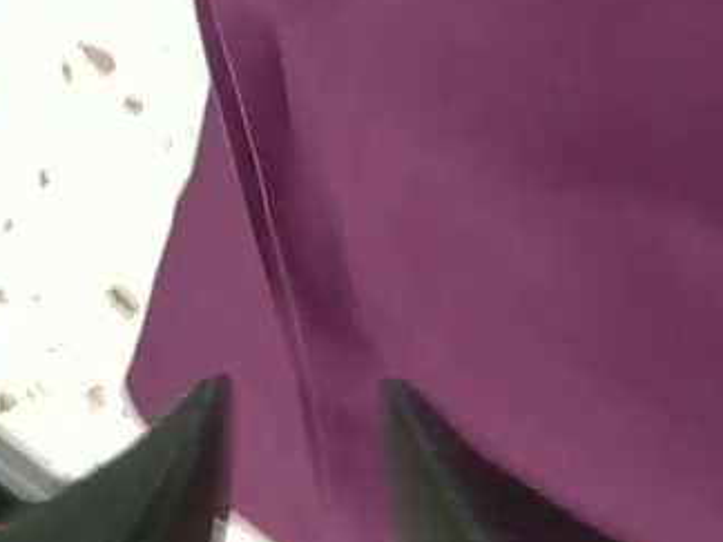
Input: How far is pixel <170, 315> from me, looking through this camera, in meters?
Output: Roughly 0.267 meters.
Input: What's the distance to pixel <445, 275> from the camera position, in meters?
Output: Roughly 0.209 meters.
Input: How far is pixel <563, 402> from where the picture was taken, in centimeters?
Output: Roughly 20.9 centimeters.
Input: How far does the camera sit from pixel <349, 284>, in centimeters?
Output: Roughly 22.6 centimeters.
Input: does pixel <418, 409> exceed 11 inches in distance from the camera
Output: No.
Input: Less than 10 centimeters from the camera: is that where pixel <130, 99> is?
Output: No.
